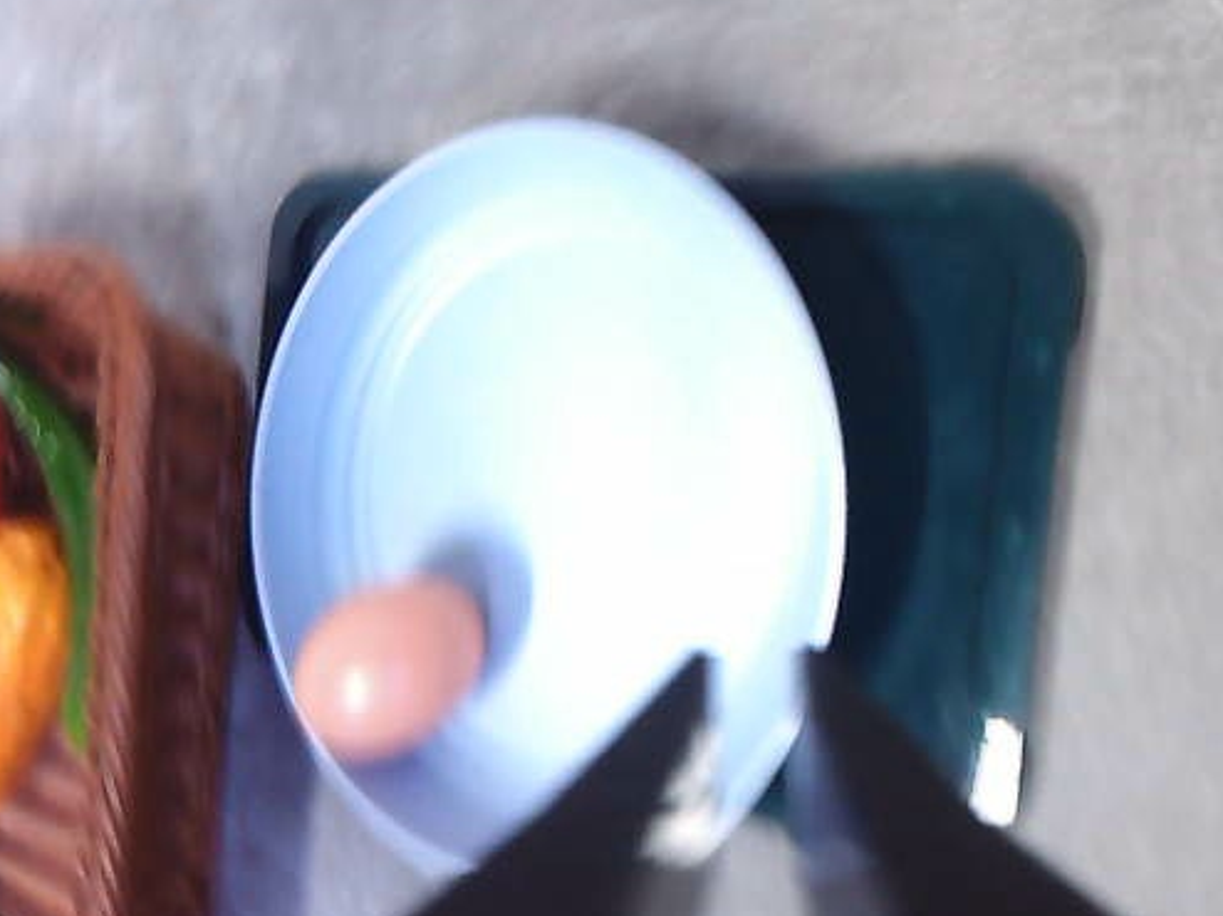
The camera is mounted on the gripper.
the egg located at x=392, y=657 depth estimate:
11.5 inches
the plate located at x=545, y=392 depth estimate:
12.2 inches
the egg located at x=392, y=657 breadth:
2.1 inches
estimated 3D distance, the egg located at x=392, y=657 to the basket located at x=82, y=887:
4.9 inches
